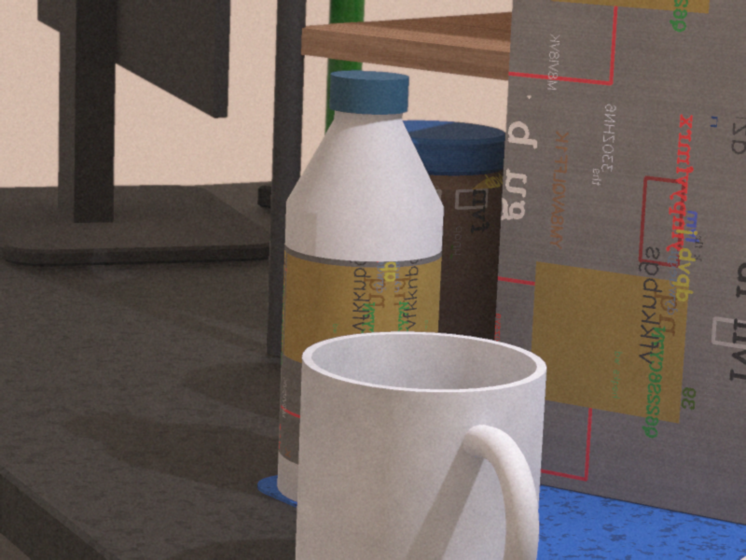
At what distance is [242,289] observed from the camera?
119.9 centimetres

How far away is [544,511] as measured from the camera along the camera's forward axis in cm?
82.2

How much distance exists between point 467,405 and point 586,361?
17.9 cm

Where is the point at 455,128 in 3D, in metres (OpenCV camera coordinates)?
(0.035, -0.064, 0.904)

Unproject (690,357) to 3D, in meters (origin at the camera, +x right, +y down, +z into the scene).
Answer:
(0.121, 0.030, 0.814)

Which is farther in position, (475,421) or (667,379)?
(667,379)

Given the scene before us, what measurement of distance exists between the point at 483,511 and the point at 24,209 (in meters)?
0.742

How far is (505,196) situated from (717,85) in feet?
0.324

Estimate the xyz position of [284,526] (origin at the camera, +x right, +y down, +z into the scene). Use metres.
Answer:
(-0.033, 0.092, 0.796)

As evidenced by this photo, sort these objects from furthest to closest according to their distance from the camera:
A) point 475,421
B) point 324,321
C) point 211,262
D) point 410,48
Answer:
point 211,262 > point 410,48 > point 324,321 > point 475,421

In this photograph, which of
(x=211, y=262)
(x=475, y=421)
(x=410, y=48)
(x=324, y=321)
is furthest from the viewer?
(x=211, y=262)

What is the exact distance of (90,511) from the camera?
80.5 cm

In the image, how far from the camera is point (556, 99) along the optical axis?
0.824m

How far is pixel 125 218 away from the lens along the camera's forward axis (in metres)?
1.343

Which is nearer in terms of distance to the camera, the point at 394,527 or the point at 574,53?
the point at 394,527

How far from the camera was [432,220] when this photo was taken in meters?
0.804

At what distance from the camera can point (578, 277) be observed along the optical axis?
0.831 m

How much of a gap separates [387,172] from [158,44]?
17.32 inches

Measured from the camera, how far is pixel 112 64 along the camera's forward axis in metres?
1.309

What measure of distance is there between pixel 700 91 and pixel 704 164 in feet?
0.091

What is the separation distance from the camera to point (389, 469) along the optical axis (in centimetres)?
66.9

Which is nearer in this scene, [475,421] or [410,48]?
[475,421]
